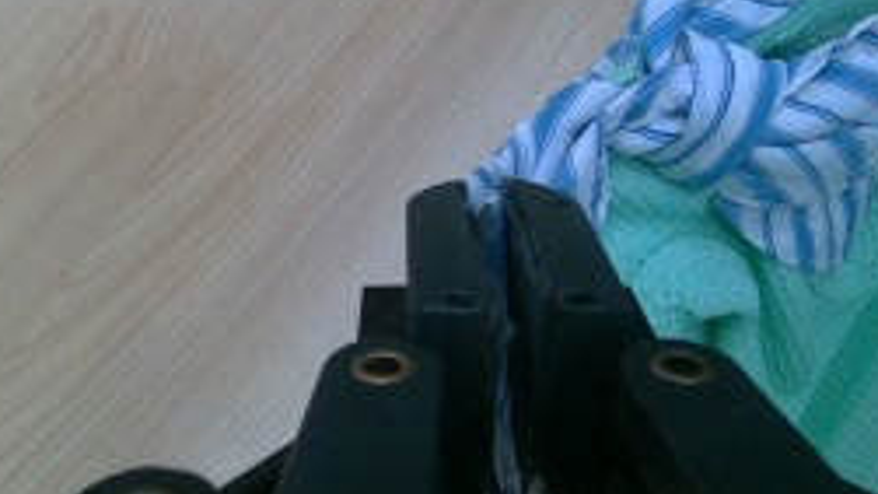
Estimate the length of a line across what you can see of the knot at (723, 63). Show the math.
Actual size ≈ 4.6 cm
Endpoints: (638, 0), (877, 177)
Apparent size = √((877 − 638)² + (177 − 0)²) = 297 px
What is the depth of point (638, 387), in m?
0.066
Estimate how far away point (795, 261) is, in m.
0.123
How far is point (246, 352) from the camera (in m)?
0.196
